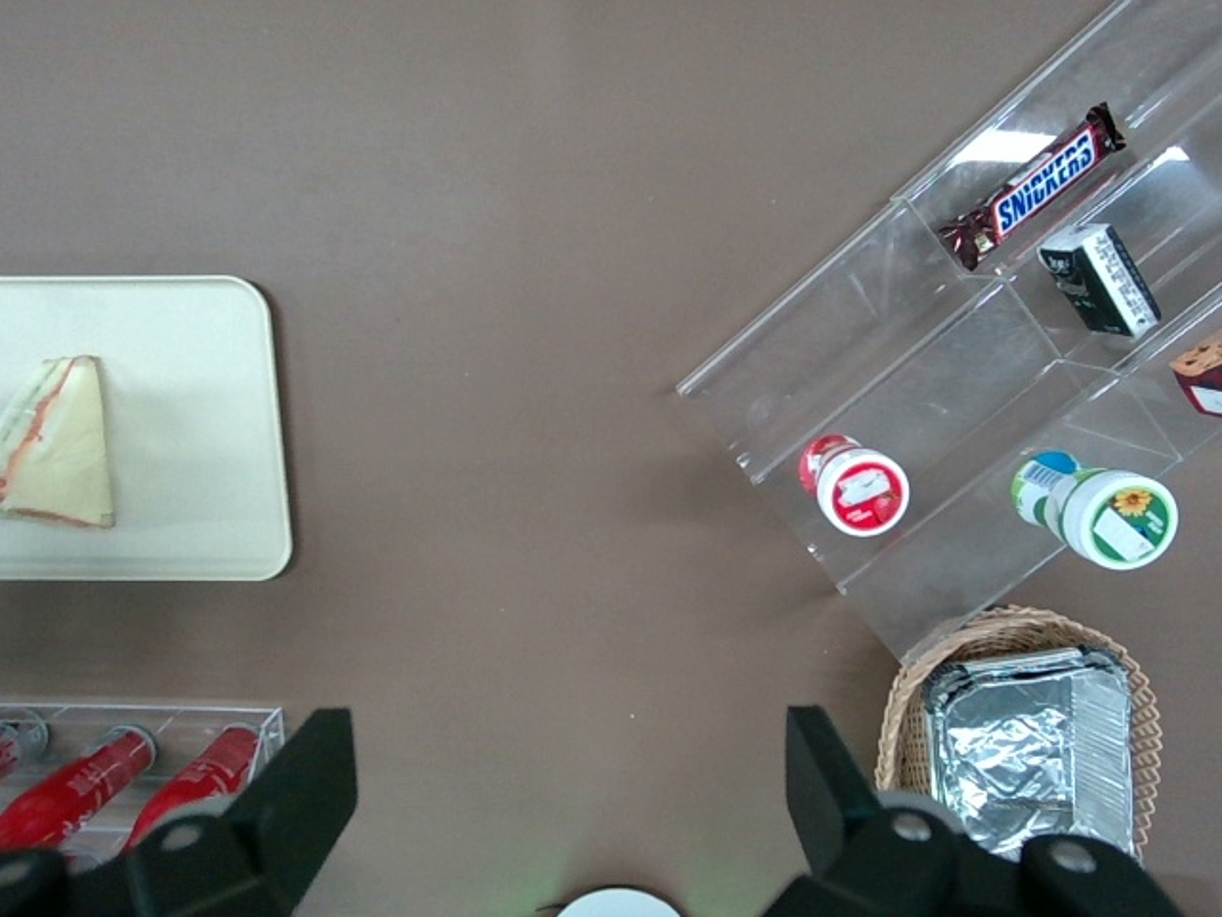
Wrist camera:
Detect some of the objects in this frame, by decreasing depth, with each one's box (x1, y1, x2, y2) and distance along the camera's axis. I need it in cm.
- wicker basket: [874, 606, 1163, 852], 62.5 cm
- white rectangular tray: [0, 277, 292, 581], 62.3 cm
- clear plastic organizer: [678, 0, 1222, 657], 60.7 cm
- clear plastic bin: [680, 204, 987, 483], 59.1 cm
- red white container: [798, 434, 911, 537], 42.4 cm

